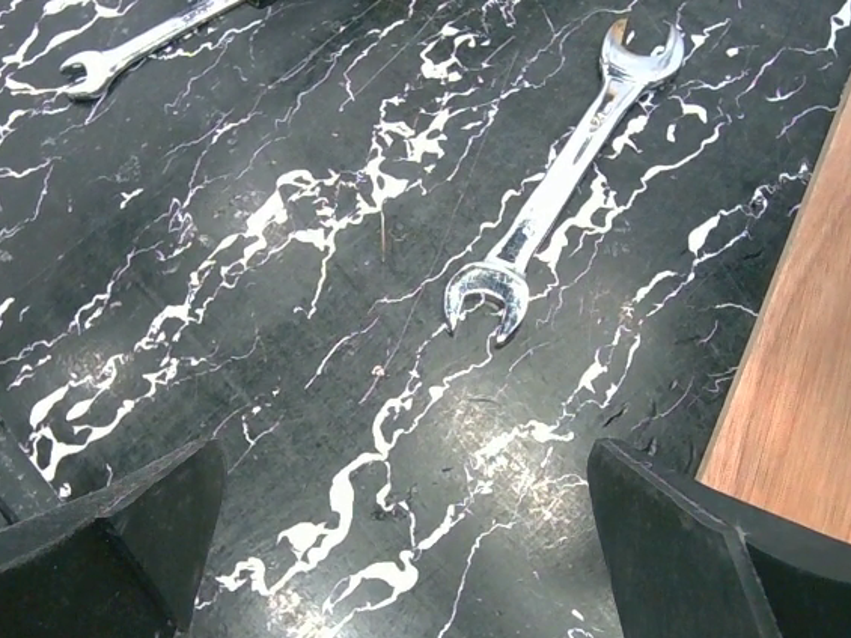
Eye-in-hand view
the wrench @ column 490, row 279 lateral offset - Right 4.5 cm.
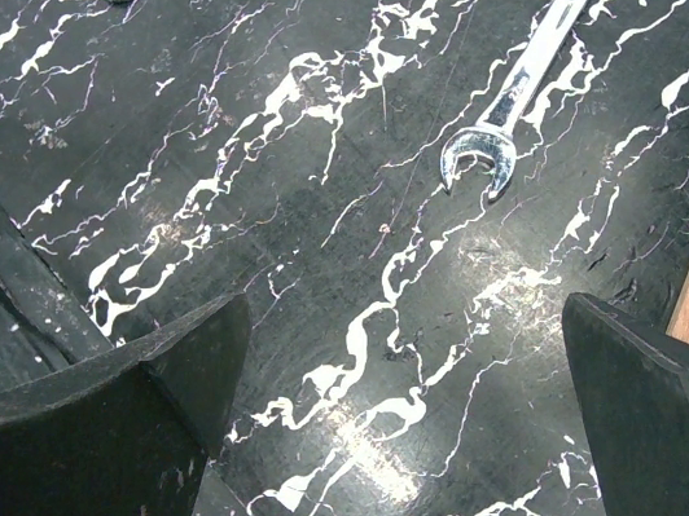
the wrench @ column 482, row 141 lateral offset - Right 4.4 cm.
